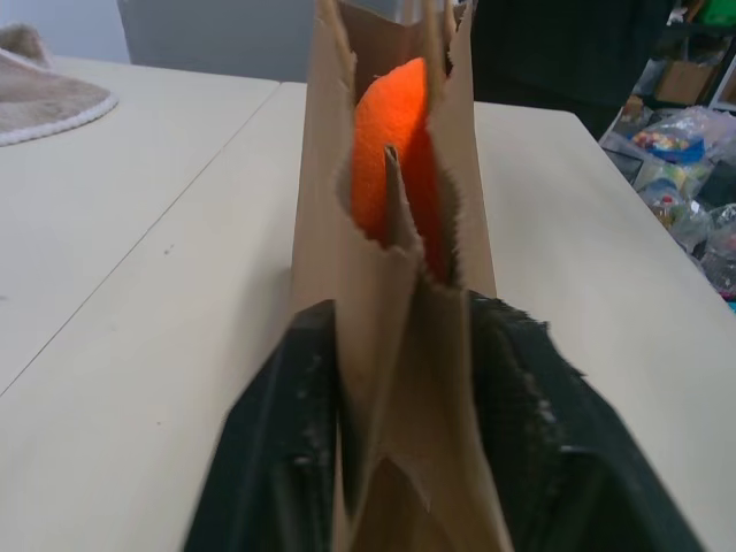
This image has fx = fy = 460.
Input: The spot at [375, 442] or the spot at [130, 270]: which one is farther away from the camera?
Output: spot at [130, 270]
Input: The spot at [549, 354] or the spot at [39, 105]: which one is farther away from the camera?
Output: spot at [39, 105]
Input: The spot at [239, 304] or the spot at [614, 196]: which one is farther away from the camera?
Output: spot at [614, 196]
